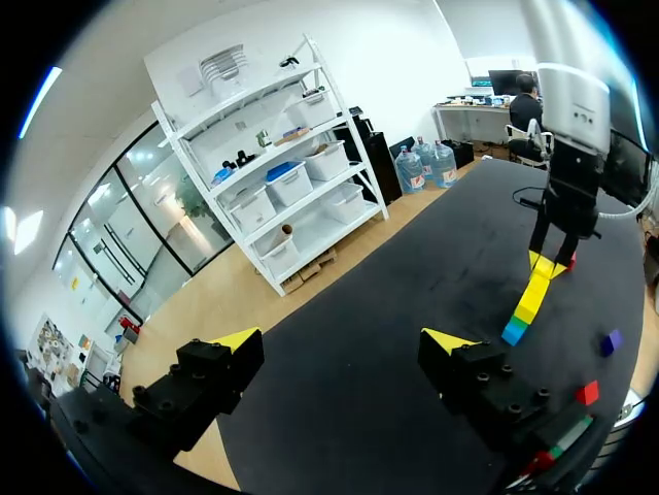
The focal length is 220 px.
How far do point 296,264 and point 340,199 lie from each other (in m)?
0.621

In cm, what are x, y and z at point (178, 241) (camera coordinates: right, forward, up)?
(-225.3, 242.2, 14.3)

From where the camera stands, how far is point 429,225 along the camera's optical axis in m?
0.512

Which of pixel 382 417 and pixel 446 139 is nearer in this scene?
pixel 382 417

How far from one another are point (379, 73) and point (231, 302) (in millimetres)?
2829

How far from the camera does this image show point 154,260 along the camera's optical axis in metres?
2.309

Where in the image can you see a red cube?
[587,392]

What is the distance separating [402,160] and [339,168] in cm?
75.8

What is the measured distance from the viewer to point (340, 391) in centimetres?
29.6

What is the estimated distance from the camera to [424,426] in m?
0.206

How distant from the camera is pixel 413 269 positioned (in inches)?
17.03

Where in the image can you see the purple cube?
(612, 341)

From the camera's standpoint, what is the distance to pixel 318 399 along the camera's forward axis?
295 millimetres

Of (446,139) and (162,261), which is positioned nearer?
(446,139)

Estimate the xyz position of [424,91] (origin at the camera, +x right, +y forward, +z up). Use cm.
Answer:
(106.2, 200.9, 201.0)

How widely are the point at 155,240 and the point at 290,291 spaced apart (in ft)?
7.570

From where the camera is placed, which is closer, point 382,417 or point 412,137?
point 382,417

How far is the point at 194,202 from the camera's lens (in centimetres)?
234.3

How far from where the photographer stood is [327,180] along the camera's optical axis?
4.985ft
